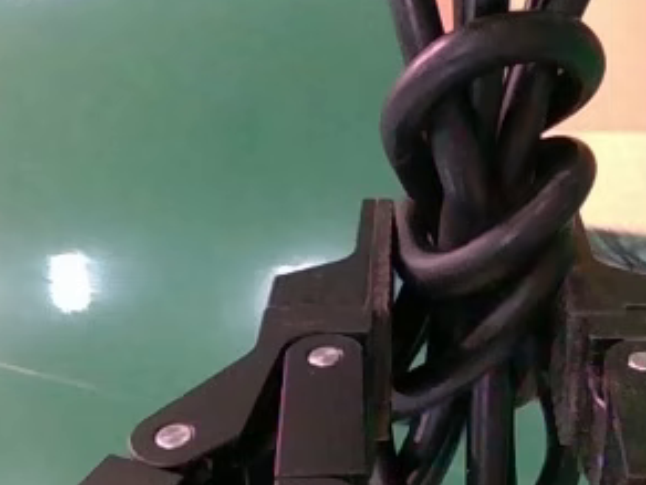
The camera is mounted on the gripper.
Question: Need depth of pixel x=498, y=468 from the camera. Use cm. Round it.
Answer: 15 cm

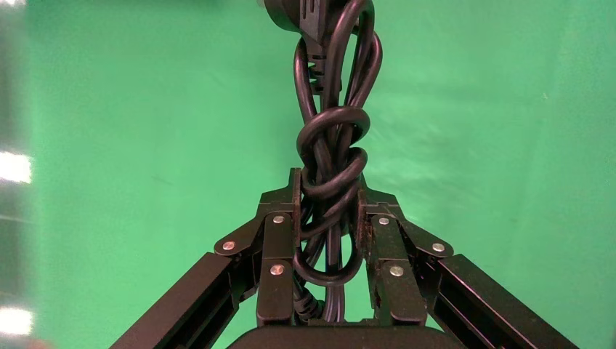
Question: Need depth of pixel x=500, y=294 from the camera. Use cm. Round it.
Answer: 9 cm

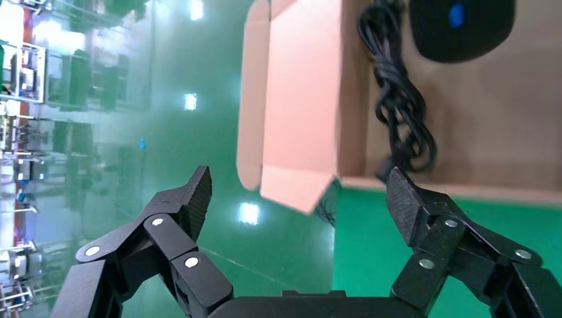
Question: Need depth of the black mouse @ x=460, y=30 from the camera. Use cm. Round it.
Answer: 27 cm

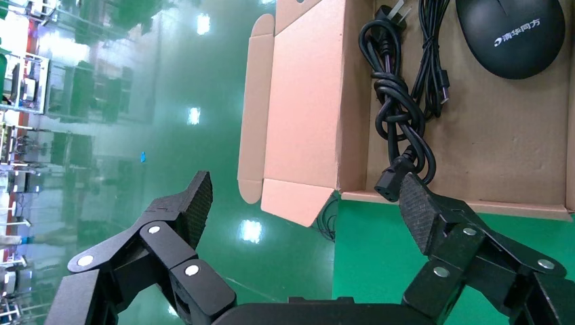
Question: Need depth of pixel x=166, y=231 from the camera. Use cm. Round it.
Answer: 11 cm

